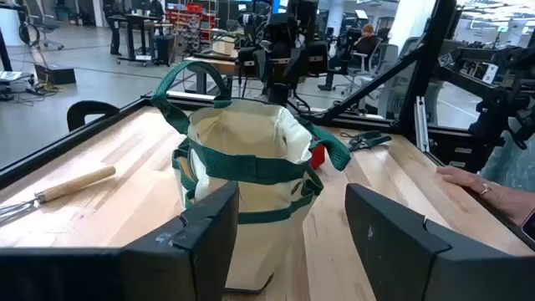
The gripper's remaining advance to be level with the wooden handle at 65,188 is 9 in.
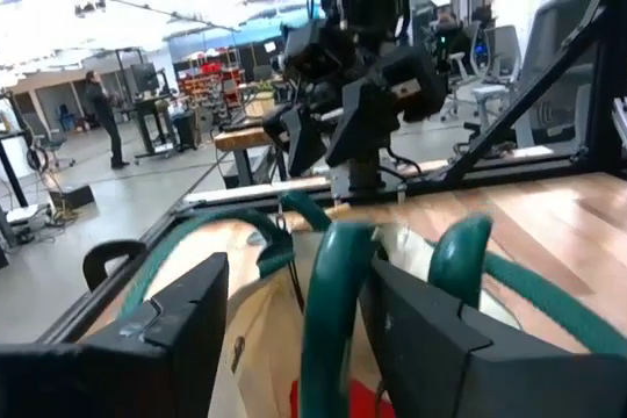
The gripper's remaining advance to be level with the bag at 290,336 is 5 in.
